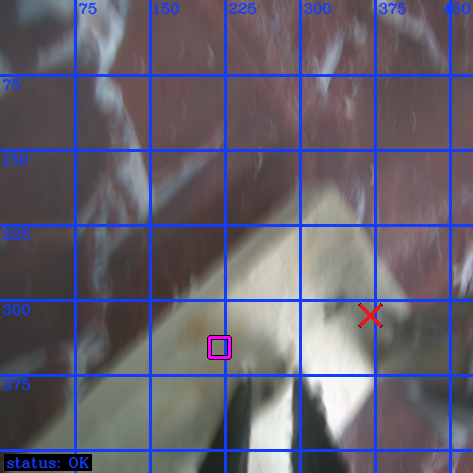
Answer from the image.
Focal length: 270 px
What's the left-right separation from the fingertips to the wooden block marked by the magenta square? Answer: From here, 18mm left.
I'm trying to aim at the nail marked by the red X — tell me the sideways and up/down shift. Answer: Go 40mm right and 14mm up.
